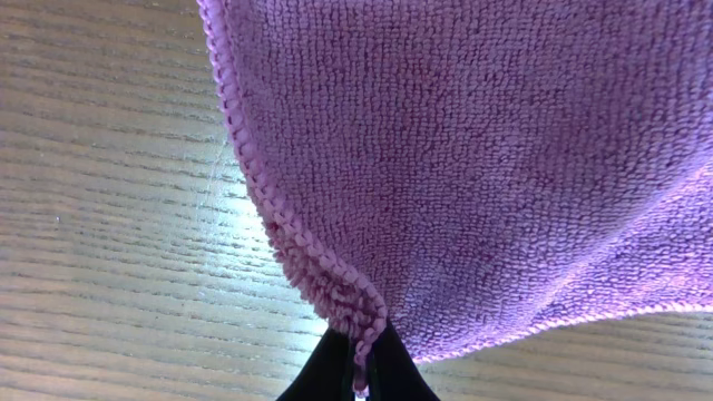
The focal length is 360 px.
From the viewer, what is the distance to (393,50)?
3.20 inches

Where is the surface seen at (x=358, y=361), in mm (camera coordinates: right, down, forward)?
(0, 33, 74)

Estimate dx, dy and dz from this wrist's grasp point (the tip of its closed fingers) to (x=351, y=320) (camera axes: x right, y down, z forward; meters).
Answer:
(-0.001, -0.006, -0.012)

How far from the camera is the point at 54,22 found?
8.4 centimetres

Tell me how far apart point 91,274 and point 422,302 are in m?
0.102

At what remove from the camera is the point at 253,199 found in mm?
93

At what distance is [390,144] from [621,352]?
106 millimetres

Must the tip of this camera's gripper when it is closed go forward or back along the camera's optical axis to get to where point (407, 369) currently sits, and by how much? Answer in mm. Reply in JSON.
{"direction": "back", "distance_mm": 32}

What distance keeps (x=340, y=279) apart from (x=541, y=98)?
6.5 centimetres

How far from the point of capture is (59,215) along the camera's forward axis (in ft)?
0.341

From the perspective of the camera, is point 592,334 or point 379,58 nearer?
point 379,58

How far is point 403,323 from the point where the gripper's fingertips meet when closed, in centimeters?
1.6

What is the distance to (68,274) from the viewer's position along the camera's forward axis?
4.40 inches

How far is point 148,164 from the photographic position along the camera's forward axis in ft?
0.320

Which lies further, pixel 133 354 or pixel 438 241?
pixel 133 354

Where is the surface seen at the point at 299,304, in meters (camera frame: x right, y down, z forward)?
(-0.019, 0.033, 0.114)

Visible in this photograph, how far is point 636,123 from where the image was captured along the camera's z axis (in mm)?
84

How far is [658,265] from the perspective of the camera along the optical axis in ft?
0.322

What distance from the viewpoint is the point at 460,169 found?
0.295 ft

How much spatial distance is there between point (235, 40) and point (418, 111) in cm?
4.5

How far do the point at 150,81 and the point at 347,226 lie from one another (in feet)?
0.200

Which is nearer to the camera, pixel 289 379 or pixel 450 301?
pixel 450 301

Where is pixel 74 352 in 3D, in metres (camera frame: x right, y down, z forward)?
(-0.099, 0.053, 0.124)

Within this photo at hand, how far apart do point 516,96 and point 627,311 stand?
73mm

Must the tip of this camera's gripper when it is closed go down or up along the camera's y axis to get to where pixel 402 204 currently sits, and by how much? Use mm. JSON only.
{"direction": "up", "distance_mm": 33}
